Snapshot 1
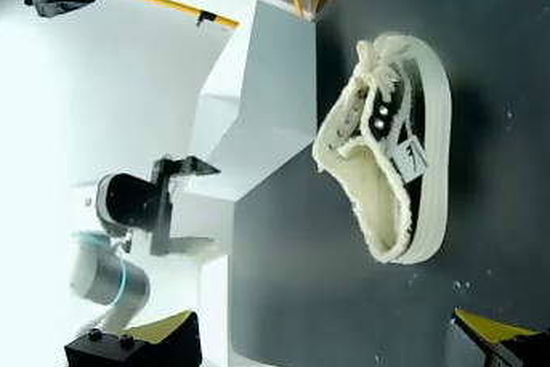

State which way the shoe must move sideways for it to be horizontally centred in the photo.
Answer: left
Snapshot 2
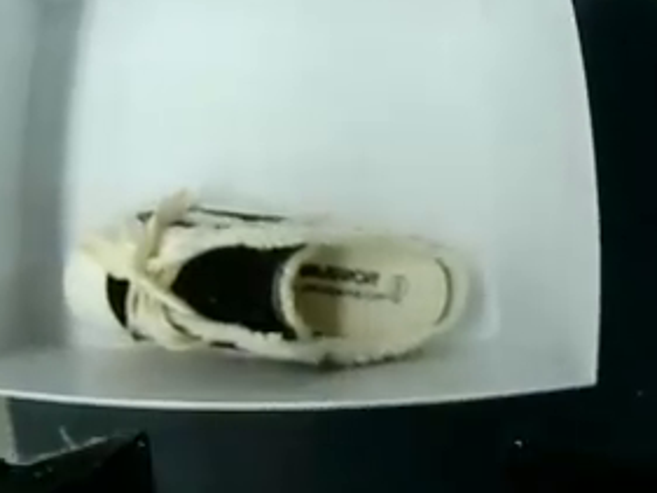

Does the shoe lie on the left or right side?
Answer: left
